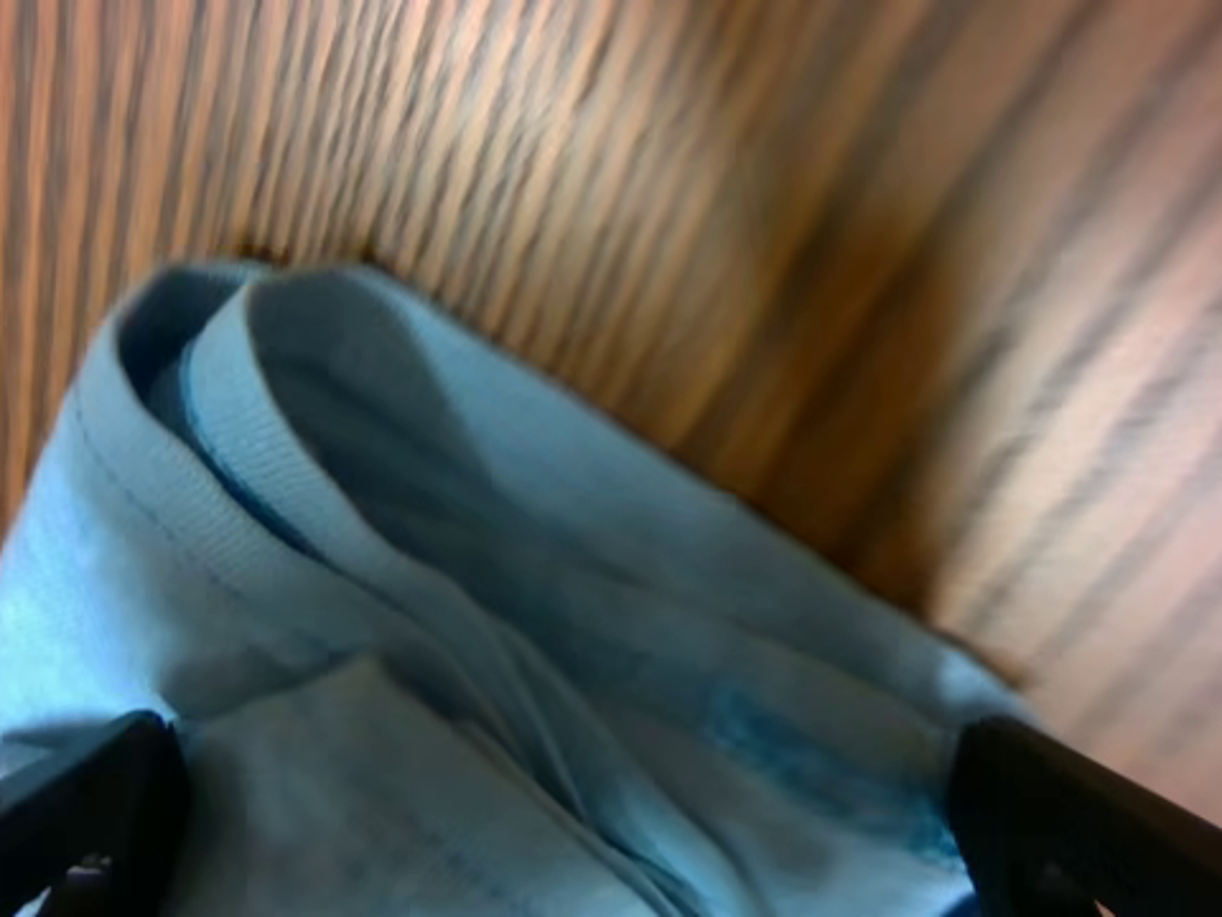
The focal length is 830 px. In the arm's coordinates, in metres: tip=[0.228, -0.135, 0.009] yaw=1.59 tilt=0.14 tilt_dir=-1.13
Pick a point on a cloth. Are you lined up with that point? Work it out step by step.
Cloth: at (535, 696)
Spot straight below the gripper: (563, 758)
Error right in the image ~ -0.003 m
Error up in the image ~ 0.008 m
Image right, in the arm's axes = (cos(yaw), sin(yaw)) = (cos(1.59), sin(1.59)) = (-0.019, 1.000)
Image up, in the arm's axes = (-sin(yaw), cos(yaw)) = (-1.000, -0.019)
Move = error right * image right + error up * image up = -0.003 * (-0.019, 1.000) + 0.008 * (-1.000, -0.019) = (-0.008, -0.003) m
Target = tip + move = (0.228, -0.135) + (-0.008, -0.003) = (0.220, -0.138) m
Length of the move = sqrt((-0.008)**2 + (-0.003)**2) = 0.009 m
Lined up (within 0.02 m)? 0.009 < 0.02, so yes
